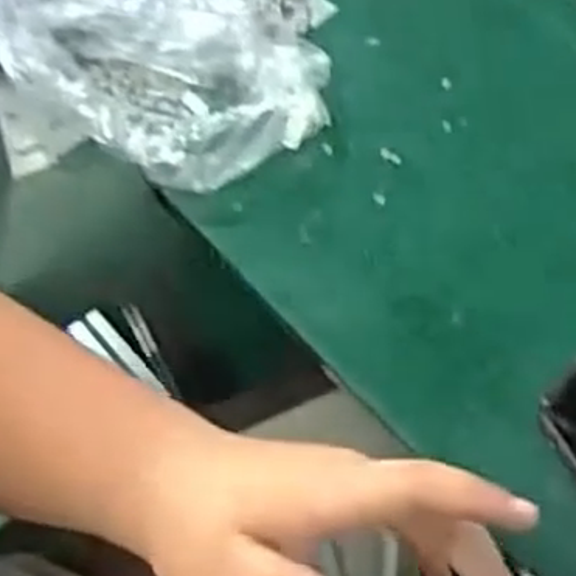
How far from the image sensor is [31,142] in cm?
60.7

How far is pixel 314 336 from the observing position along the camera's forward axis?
0.526 metres

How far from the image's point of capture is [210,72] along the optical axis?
608mm

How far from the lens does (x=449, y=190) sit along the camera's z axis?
0.564 metres

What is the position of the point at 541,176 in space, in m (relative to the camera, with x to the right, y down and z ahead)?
(0.139, -0.062, 0.553)

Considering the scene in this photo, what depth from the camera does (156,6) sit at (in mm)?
600

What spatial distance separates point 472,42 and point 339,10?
3.50 inches

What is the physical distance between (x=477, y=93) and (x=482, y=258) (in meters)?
0.120

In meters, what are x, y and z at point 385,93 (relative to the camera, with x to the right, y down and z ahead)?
(0.059, -0.116, 0.612)

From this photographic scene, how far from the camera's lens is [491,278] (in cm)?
52.7

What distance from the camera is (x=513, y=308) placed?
510 millimetres

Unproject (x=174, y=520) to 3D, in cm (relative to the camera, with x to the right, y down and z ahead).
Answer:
(-4.1, 8.5, 38.3)

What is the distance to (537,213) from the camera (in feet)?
1.774

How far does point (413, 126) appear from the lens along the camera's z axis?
59.3 centimetres

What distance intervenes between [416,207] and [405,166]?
2.8 centimetres
